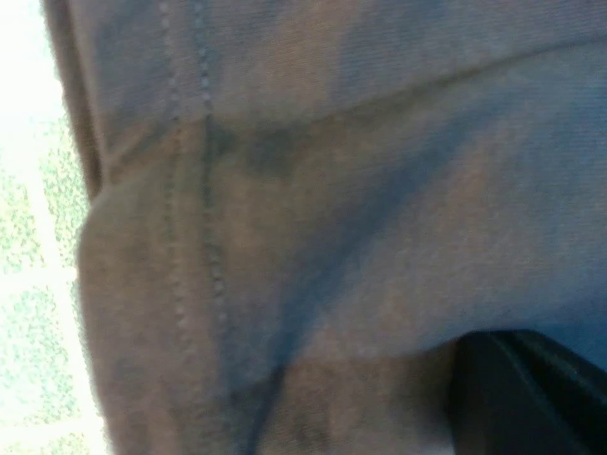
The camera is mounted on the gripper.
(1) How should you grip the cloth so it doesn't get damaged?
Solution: Pinch it gently, without yanking.
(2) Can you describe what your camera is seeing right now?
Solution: I see a close-up of creased, brownish-grey fabric with two lines of stitching running near its edge. A pale, speckled surface with light lines across it shows on the left. Something dark pokes into view at the bottom right.
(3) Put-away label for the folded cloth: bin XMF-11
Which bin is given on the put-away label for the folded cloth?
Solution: Bin XMF-11
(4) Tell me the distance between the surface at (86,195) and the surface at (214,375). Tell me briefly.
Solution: ~4.6 cm
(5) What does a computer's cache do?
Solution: It keeps frequently used data close at hand so the computer can get to it faster.
